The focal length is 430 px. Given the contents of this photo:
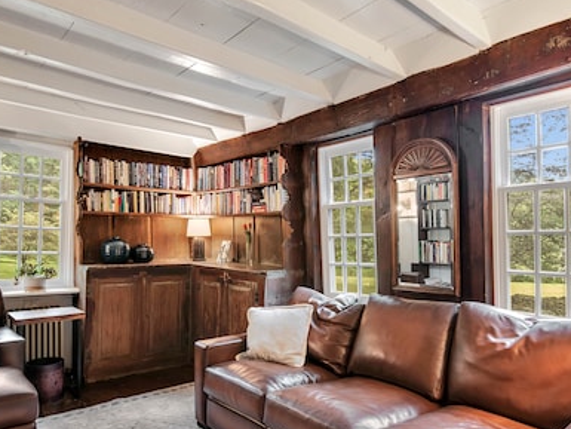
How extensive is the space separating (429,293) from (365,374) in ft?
2.53

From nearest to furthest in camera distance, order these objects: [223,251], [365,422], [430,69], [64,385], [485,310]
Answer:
[365,422] → [485,310] → [430,69] → [64,385] → [223,251]

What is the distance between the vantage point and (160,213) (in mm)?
4772

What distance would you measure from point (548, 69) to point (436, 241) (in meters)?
1.18

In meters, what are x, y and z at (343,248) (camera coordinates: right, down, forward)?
(0.51, 0.31, 3.75)

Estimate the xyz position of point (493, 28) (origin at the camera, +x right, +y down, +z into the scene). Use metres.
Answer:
(1.18, -1.04, 2.50)

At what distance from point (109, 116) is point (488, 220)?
11.1ft

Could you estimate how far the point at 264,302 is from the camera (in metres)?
3.66

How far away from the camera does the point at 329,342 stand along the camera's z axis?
2.76 metres

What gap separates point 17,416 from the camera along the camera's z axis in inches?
90.2

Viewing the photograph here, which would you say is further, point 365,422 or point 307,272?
point 307,272

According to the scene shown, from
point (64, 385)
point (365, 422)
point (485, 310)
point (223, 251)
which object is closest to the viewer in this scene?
point (365, 422)

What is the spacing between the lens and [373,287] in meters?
3.50

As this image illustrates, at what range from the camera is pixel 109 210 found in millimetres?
4396

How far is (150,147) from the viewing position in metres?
4.77

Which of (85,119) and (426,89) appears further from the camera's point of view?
(85,119)

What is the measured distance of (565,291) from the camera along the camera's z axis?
7.94 feet

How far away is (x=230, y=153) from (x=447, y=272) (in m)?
2.65

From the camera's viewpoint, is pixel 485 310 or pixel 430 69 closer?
pixel 485 310

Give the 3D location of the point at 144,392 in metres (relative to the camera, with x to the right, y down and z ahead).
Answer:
(-1.19, 1.51, 3.55)

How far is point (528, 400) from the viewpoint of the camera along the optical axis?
1.88 metres

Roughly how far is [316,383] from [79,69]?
247cm

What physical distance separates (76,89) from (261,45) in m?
1.53
